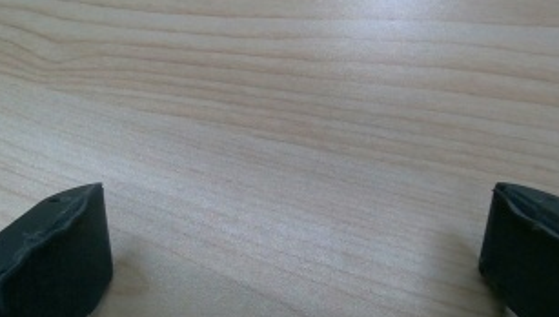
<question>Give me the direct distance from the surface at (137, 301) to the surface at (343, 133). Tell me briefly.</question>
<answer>The distance separating the surface at (137, 301) and the surface at (343, 133) is roughly 7.2 cm.</answer>
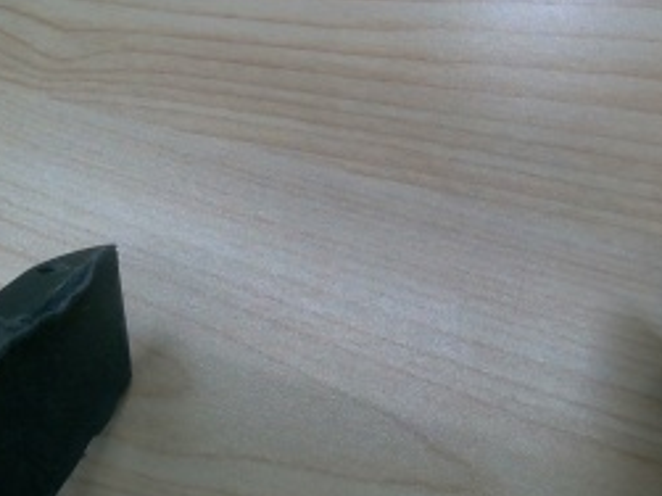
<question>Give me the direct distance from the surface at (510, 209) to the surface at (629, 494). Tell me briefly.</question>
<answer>The distance separating the surface at (510, 209) and the surface at (629, 494) is roughly 5.2 cm.</answer>
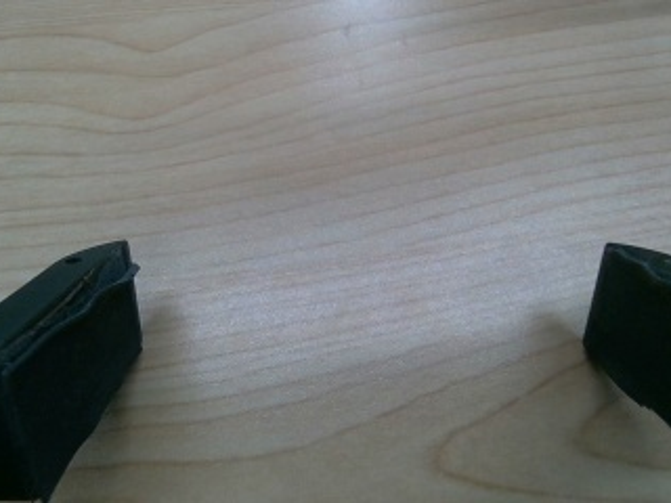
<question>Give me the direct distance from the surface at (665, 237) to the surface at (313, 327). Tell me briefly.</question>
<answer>The distance separating the surface at (665, 237) and the surface at (313, 327) is roughly 8.6 cm.</answer>
